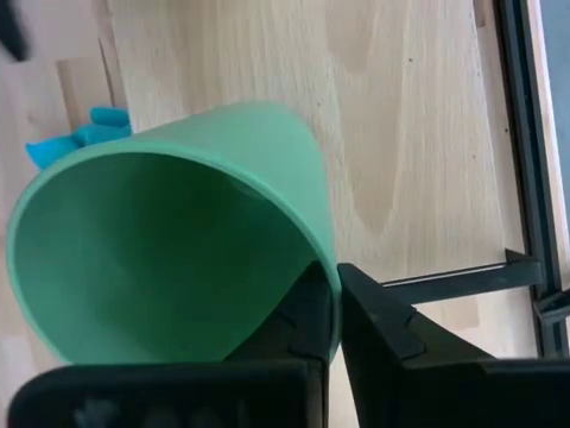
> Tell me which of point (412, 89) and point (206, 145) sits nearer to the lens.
Point (206, 145).
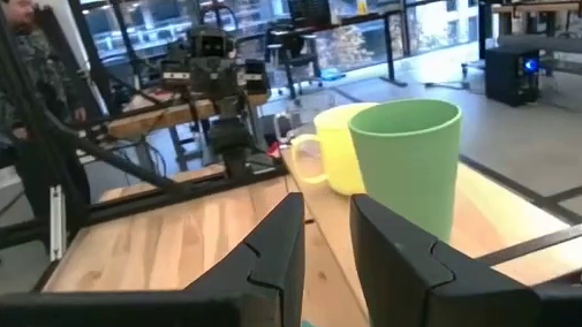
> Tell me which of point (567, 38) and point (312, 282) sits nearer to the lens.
Point (312, 282).
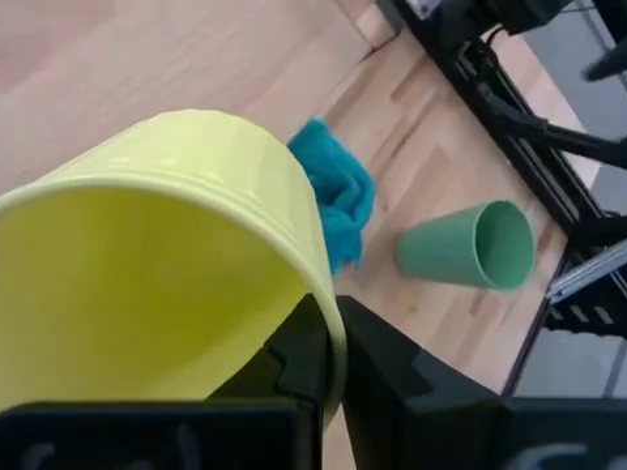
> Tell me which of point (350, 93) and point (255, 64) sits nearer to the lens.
Point (255, 64).
